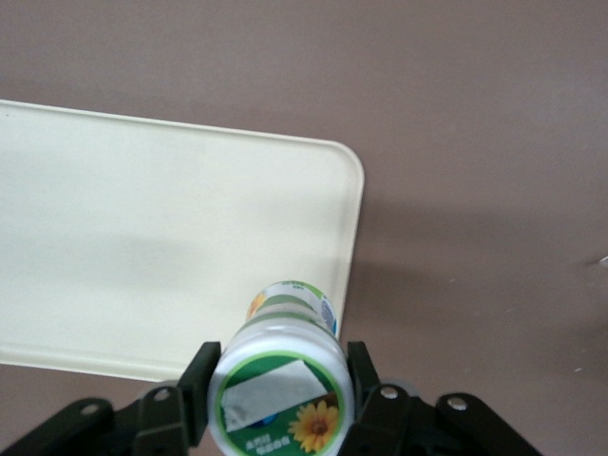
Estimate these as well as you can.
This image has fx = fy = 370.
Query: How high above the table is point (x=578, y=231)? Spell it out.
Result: Zero centimetres.
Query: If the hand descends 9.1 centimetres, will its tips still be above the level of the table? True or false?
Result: True.
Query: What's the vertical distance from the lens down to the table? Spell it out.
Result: Thirty-four centimetres.
